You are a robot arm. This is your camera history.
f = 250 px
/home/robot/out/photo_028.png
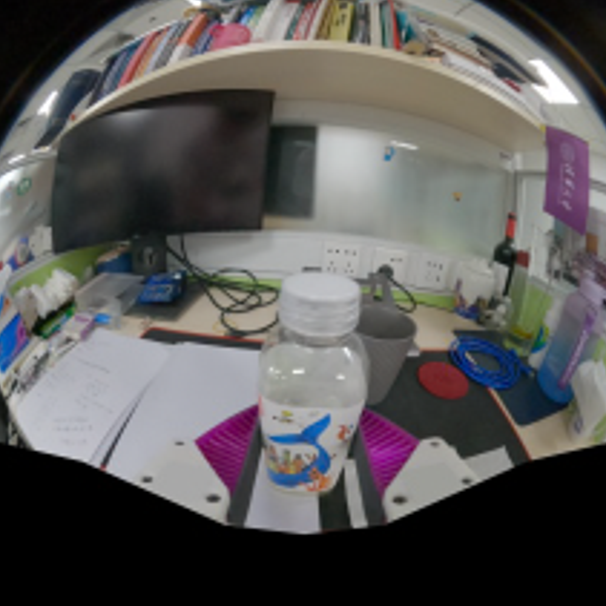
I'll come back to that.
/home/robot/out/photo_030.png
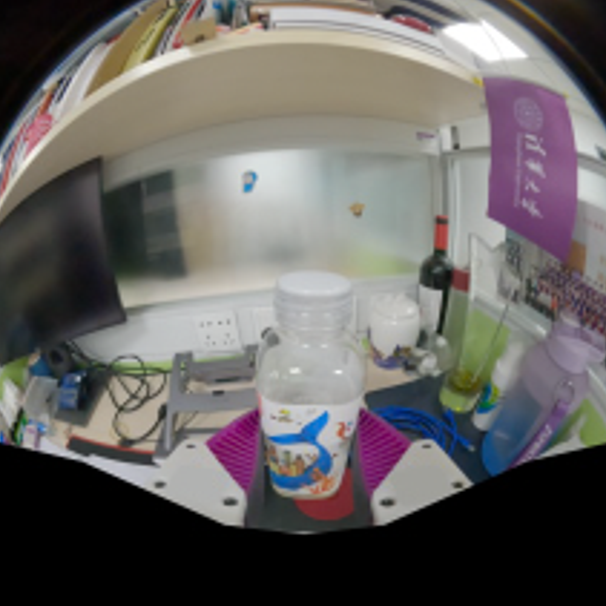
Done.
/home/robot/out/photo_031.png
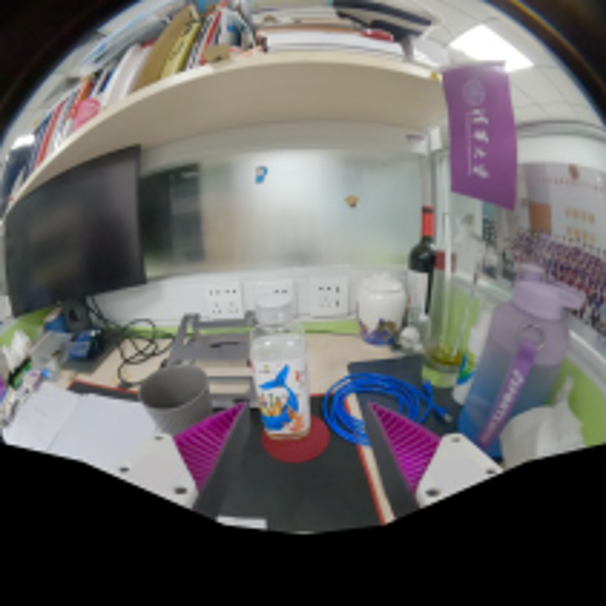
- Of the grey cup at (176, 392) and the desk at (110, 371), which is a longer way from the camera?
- the desk
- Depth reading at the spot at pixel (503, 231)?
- 27.6 centimetres
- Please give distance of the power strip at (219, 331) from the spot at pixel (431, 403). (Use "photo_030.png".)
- 40.7 centimetres
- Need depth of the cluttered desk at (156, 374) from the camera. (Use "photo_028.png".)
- 29.0 centimetres
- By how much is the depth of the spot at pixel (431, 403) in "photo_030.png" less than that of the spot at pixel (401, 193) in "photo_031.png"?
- 14.1 centimetres
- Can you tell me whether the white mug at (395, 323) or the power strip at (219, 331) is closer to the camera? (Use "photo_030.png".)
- the white mug
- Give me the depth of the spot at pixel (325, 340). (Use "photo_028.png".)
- 9.8 centimetres
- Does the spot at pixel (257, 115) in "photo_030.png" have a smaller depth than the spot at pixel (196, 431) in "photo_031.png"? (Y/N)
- N
